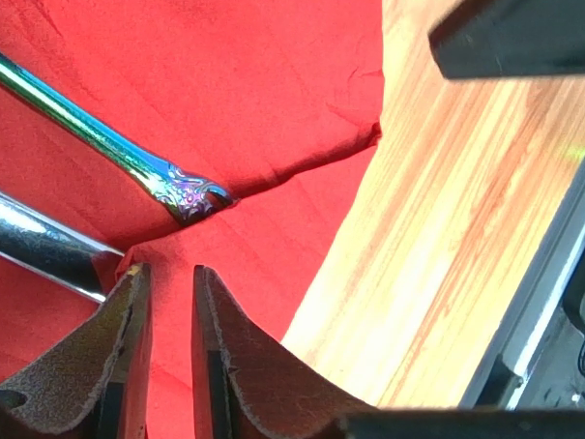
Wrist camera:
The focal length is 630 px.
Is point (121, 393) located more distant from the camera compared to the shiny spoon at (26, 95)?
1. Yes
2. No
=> 2
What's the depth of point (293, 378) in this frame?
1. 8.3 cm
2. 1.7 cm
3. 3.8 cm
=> 1
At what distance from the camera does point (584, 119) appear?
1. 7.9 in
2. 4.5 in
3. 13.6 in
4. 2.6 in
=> 3
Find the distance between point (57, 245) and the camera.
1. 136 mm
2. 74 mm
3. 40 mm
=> 1
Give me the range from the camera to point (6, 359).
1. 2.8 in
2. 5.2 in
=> 2
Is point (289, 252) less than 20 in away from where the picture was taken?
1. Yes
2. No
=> 1
